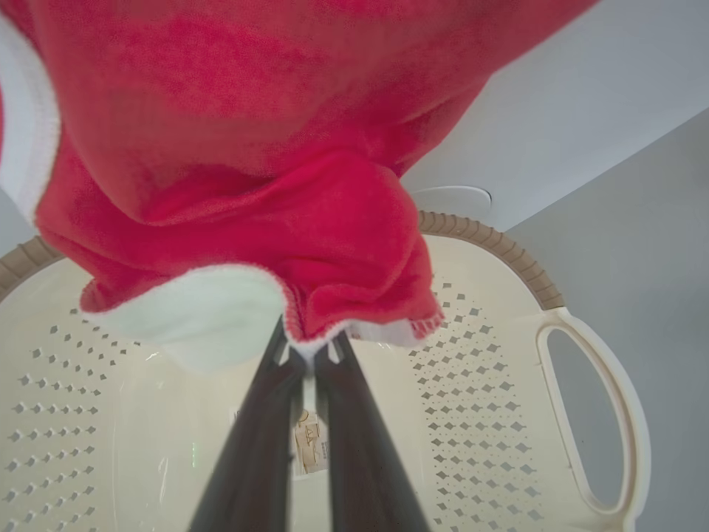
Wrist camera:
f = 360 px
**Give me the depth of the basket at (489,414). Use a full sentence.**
In this image, the depth of the basket at (489,414) is roughly 9.2 in.

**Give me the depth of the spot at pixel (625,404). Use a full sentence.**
In this image, the depth of the spot at pixel (625,404) is roughly 6.6 in.

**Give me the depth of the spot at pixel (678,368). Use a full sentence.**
In this image, the depth of the spot at pixel (678,368) is roughly 18.6 in.

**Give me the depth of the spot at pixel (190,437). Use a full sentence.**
In this image, the depth of the spot at pixel (190,437) is roughly 9.8 in.

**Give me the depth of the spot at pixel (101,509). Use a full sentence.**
In this image, the depth of the spot at pixel (101,509) is roughly 8.2 in.

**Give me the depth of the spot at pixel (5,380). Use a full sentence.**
In this image, the depth of the spot at pixel (5,380) is roughly 5.8 in.

